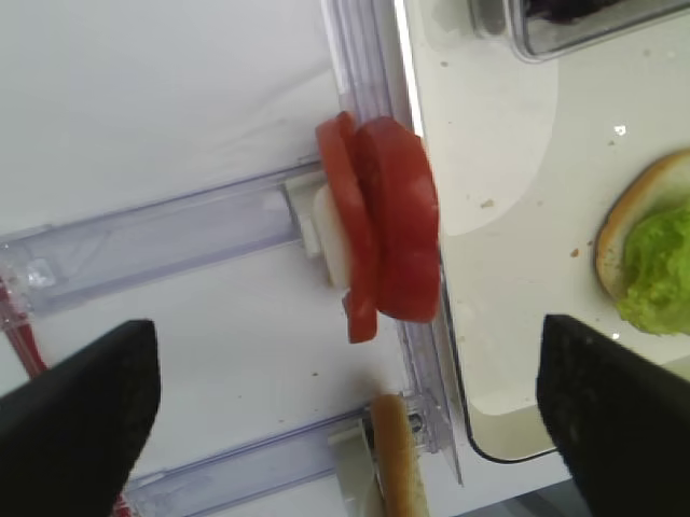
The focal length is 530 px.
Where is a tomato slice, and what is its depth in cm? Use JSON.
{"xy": [336, 131], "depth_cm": 19.1}
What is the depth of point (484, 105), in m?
0.230
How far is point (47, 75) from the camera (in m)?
0.200
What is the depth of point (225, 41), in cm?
20.5
